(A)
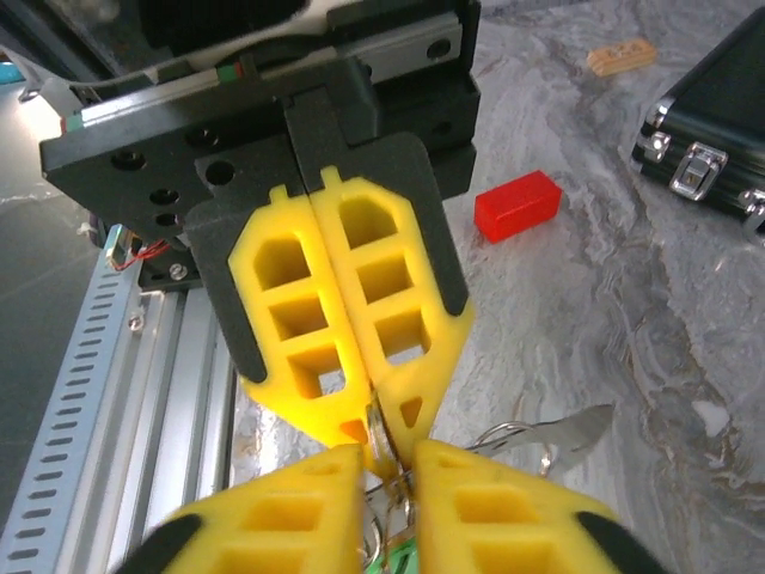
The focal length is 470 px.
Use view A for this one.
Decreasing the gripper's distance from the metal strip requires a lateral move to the left.
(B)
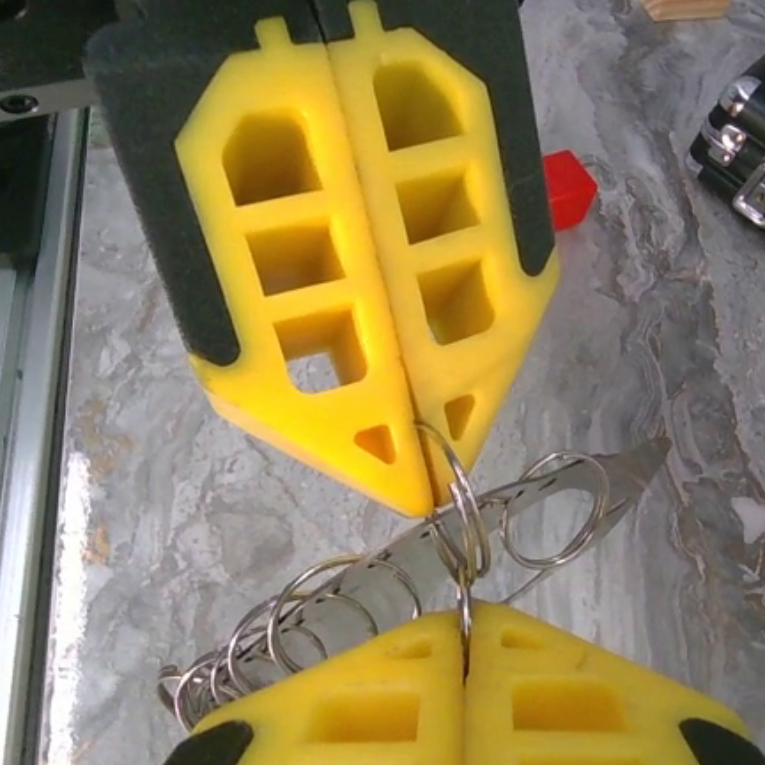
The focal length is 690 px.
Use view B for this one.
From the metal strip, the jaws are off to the left as seen in the photo.
